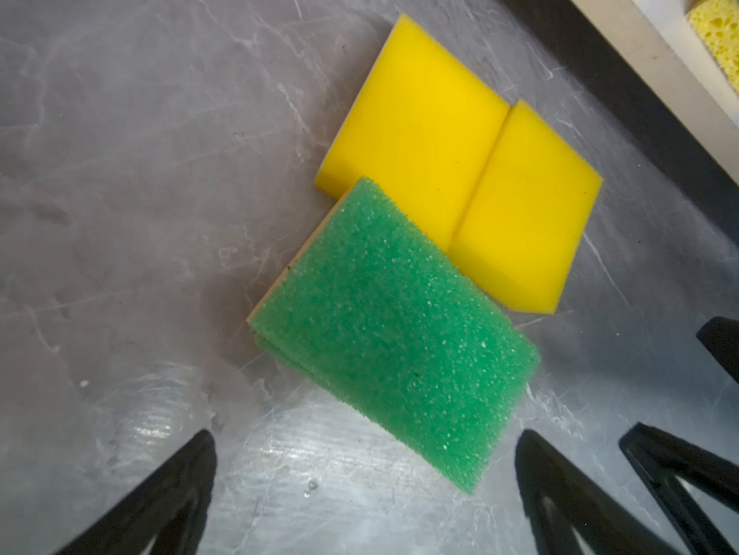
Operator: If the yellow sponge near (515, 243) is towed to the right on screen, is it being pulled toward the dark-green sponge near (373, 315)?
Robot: no
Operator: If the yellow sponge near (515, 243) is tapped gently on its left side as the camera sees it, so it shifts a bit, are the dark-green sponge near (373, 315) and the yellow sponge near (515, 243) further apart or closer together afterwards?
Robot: further apart
